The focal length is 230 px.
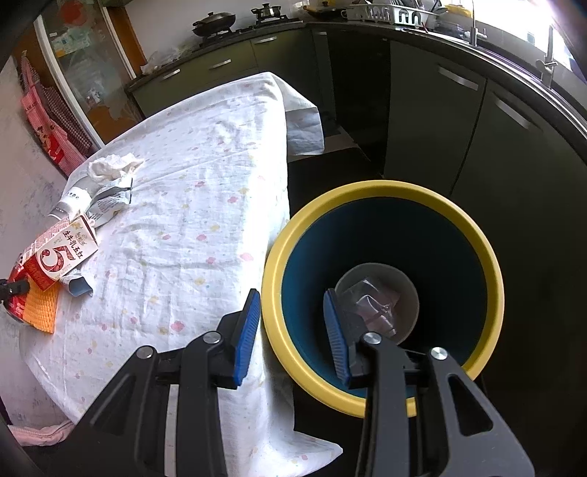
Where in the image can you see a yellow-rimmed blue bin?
(488,250)

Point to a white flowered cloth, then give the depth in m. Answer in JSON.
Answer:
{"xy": [206, 206], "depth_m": 0.195}

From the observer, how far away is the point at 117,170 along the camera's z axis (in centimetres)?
24.8

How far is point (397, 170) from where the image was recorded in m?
0.827

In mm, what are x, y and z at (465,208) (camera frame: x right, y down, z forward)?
(485, -88, 487)

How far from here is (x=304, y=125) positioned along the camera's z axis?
449 mm

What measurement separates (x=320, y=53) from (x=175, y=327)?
1.526 m

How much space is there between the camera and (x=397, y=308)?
294 mm

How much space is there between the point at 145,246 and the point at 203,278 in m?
0.086

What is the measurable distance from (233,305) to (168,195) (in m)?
0.155

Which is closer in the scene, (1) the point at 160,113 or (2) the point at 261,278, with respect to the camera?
(2) the point at 261,278

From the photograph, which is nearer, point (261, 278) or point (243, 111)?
point (261, 278)

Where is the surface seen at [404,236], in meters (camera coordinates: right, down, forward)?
(0.141, -0.005, 0.256)

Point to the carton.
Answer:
(62, 253)

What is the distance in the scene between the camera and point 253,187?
19.6 cm

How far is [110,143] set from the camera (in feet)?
1.219

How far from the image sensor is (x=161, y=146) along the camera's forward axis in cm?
30.1

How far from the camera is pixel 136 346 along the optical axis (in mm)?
133

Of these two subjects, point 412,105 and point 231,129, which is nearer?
point 231,129

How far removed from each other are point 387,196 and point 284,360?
0.194 m
